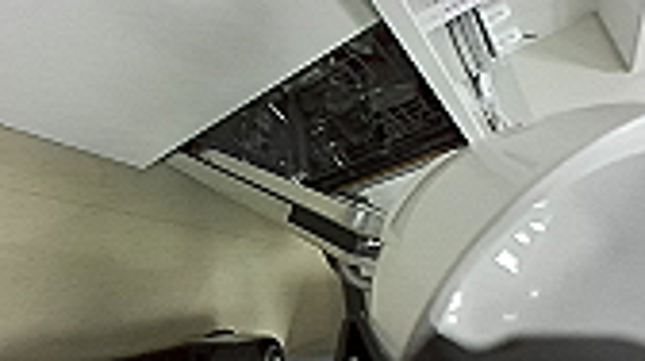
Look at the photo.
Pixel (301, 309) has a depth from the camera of 140.0 cm.
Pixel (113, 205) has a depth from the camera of 93.7 cm.
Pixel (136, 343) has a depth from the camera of 87.5 cm.
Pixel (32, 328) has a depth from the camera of 73.4 cm.
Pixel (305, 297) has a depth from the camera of 144.6 cm.
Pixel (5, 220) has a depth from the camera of 75.3 cm.
